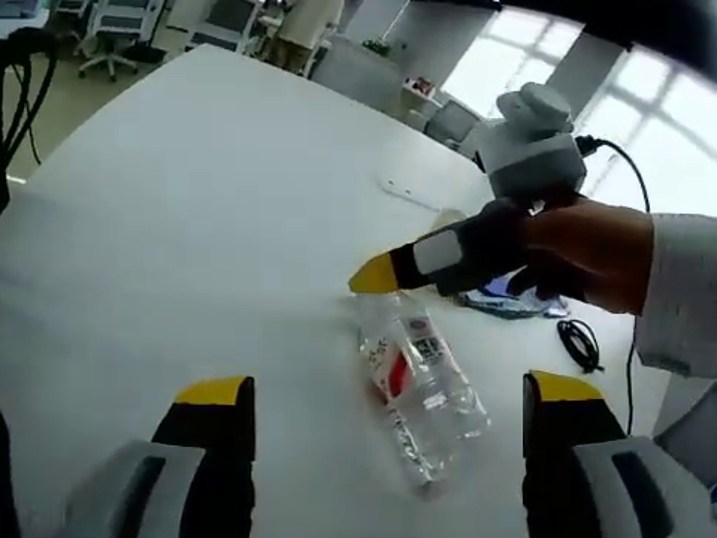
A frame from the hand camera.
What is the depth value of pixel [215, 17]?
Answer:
About 1.63 meters
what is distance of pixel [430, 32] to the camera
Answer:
About 4.47 meters
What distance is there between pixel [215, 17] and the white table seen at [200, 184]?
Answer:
About 2.43 meters
